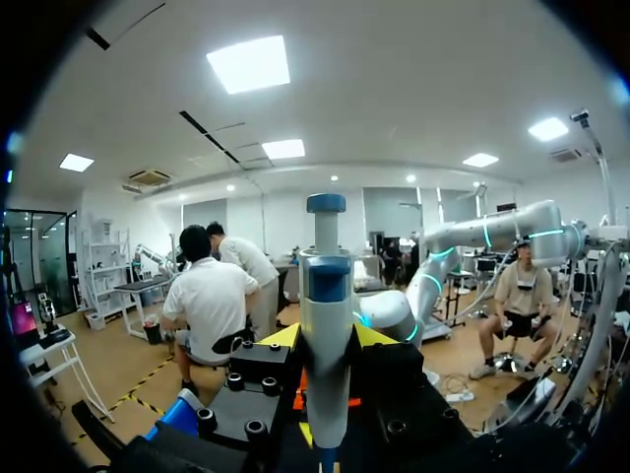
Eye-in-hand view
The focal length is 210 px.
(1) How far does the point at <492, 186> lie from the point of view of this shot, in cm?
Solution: 433.8
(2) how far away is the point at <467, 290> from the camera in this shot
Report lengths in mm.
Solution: 3585
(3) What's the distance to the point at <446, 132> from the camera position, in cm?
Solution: 230.6
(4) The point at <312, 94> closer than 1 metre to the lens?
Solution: No.
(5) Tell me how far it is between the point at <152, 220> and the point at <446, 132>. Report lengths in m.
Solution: 6.548
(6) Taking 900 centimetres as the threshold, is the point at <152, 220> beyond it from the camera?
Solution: No.
